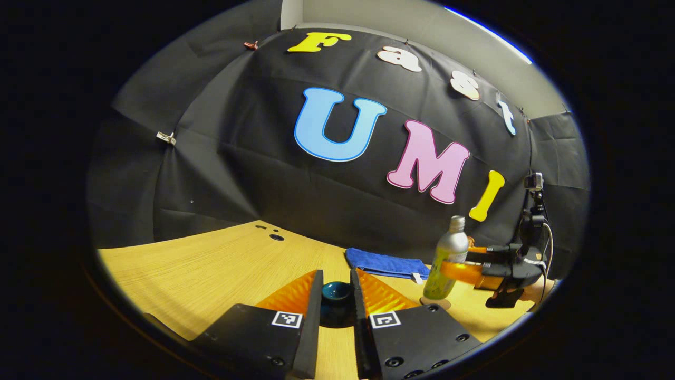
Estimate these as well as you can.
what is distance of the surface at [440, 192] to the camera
Approximately 67.1 cm
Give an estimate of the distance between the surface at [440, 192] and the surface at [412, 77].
Approximately 70.2 cm
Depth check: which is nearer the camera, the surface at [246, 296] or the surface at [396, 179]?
The surface at [246, 296]
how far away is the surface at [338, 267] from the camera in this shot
Approximately 47.4 cm
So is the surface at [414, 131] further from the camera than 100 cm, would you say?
No
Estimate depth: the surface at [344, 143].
Approximately 63.9 cm
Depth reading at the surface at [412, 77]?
Approximately 64.1 cm
